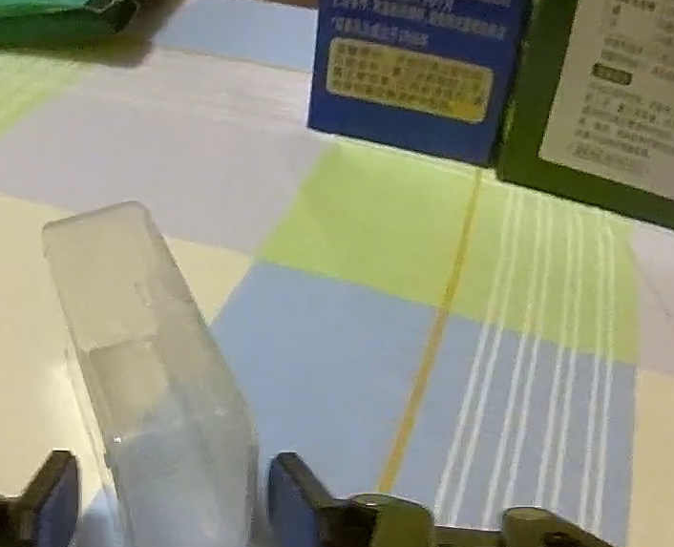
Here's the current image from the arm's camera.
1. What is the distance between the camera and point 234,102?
approximately 354mm
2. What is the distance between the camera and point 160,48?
approximately 400mm
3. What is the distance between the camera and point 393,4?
approximately 297mm
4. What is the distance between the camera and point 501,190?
approximately 324mm
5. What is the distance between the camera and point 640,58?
approximately 279mm
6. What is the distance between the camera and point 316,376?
approximately 220mm
